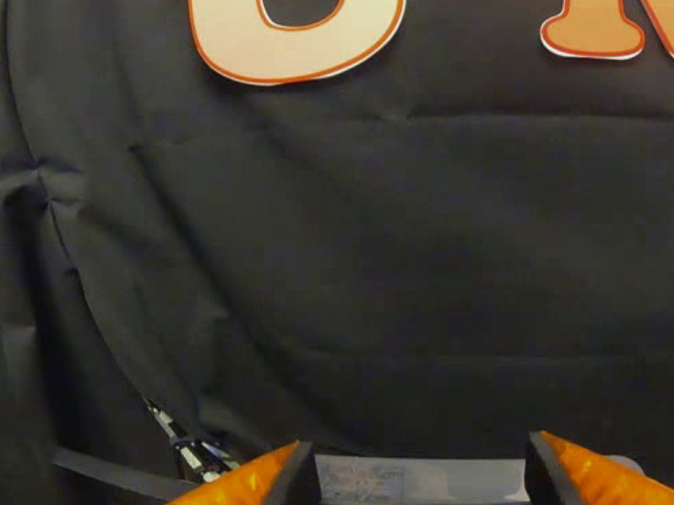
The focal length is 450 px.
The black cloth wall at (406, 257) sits 543 mm from the camera.
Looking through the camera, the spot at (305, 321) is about 640 mm away.
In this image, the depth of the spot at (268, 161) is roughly 540 mm.
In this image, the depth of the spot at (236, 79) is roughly 498 mm.
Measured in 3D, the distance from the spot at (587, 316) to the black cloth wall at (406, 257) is 254 mm.
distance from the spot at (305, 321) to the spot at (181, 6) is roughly 536 mm
